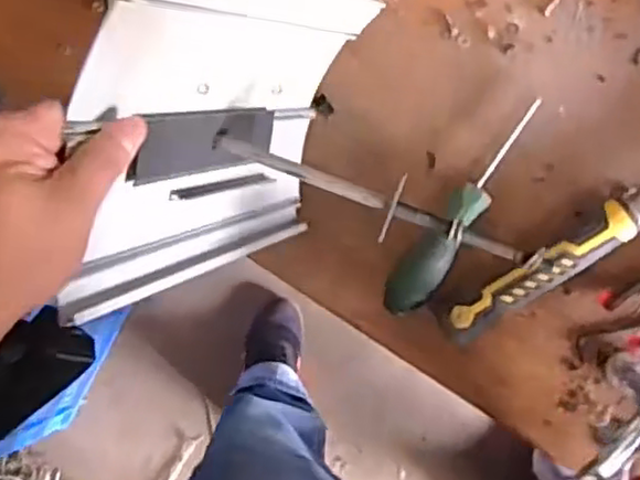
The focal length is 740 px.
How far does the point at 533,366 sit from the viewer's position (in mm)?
558

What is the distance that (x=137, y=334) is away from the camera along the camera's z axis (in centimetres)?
124.7

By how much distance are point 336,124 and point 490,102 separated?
120 mm

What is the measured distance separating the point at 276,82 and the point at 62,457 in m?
1.037

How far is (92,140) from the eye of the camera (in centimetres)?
32.4

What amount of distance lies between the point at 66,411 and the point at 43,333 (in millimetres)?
962

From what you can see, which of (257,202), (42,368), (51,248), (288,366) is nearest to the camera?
(51,248)

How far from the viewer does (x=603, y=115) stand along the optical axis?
21.55 inches

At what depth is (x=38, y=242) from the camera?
0.990 ft

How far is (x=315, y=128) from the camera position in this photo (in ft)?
1.886

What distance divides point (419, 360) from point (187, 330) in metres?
0.715

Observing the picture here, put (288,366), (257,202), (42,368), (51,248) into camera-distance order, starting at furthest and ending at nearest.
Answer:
(288,366) > (257,202) > (42,368) > (51,248)

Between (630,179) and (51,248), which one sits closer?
(51,248)

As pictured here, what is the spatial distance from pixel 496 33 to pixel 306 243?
0.708 feet

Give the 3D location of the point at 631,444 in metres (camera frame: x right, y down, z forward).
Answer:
(0.196, 0.128, 0.472)

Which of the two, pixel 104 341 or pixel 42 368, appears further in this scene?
pixel 104 341

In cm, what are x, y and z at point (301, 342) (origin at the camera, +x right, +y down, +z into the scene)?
(-3.0, 16.6, 120.5)

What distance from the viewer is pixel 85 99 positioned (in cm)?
31.9

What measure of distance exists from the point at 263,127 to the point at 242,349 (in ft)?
2.643

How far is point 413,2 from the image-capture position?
0.569 meters

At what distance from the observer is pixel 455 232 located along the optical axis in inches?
15.57

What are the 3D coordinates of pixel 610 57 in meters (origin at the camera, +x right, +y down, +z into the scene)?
(0.216, -0.135, 0.546)

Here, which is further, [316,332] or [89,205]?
[316,332]
